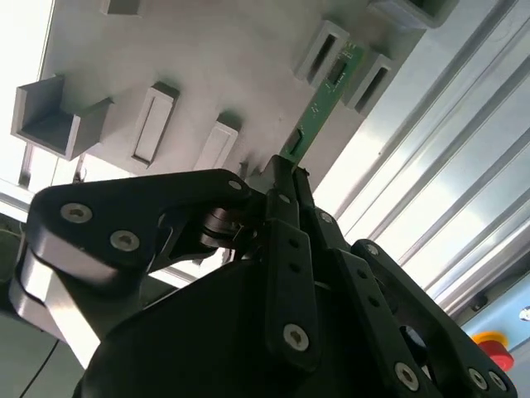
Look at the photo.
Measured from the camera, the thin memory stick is 162 mm away.
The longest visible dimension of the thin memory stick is 62 mm.
